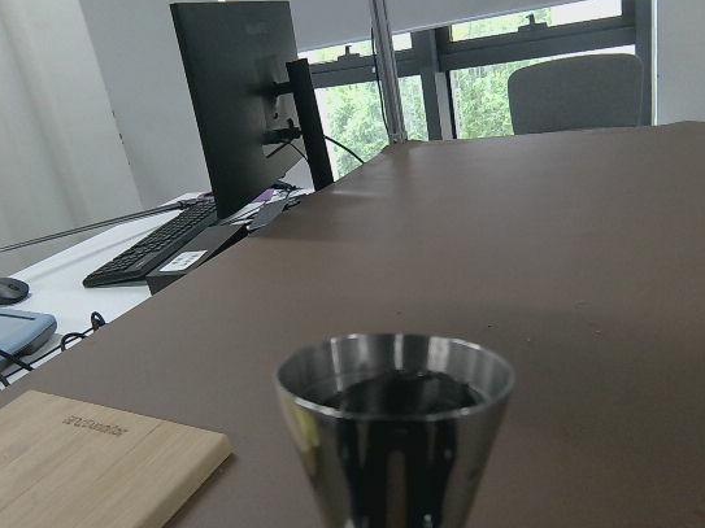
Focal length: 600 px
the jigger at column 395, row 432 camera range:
10.0 centimeters
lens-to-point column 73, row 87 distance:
223.9 centimeters
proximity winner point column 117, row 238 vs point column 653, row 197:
point column 653, row 197
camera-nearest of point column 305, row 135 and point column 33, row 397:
point column 33, row 397
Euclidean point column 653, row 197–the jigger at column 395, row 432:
79.0 centimeters
